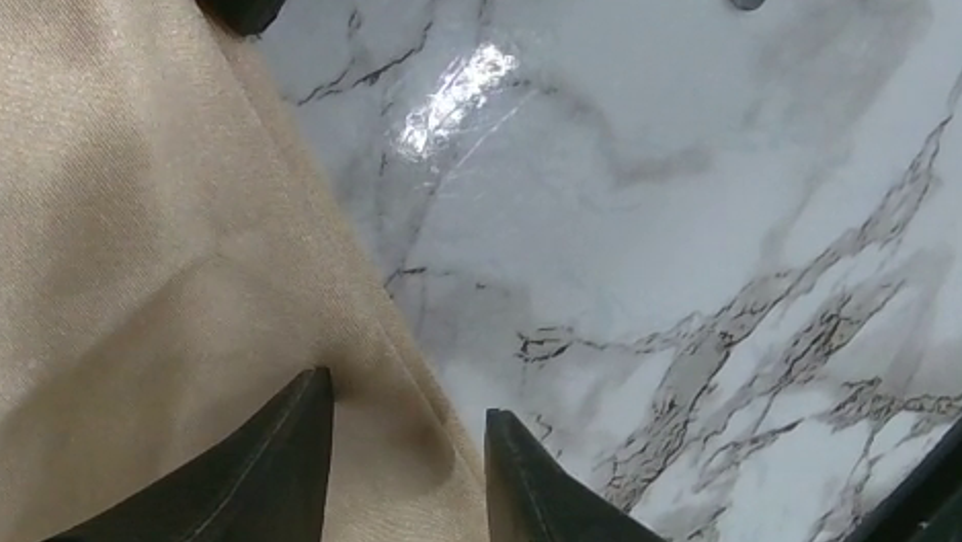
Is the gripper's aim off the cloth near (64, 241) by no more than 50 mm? no
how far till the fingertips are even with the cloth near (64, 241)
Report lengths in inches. around 0.7 in
